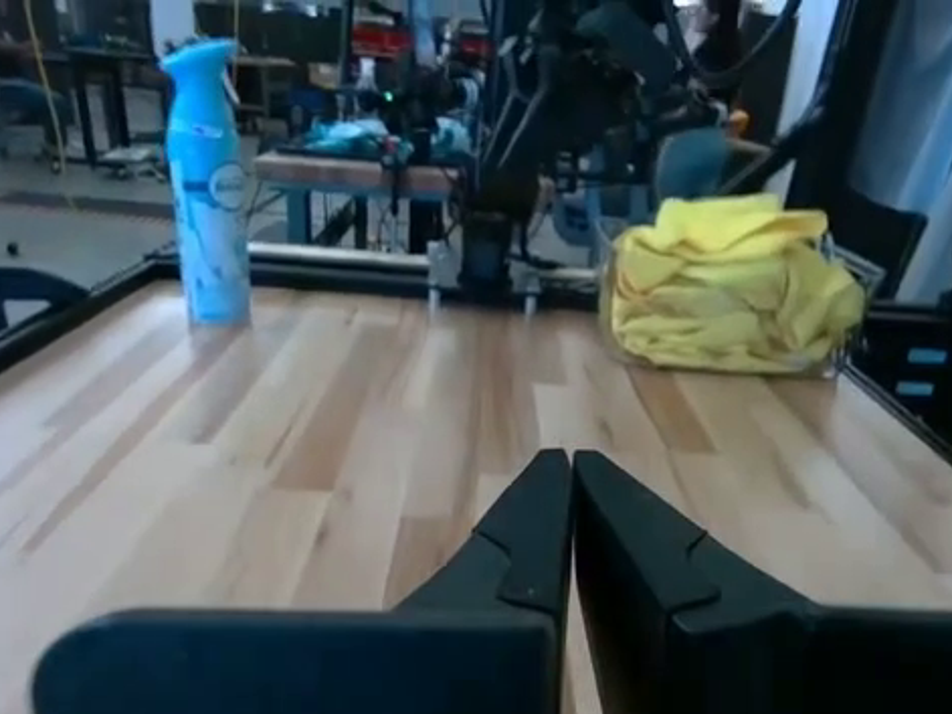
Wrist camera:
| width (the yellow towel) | 22.3 centimeters |
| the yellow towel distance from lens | 59.2 centimeters |
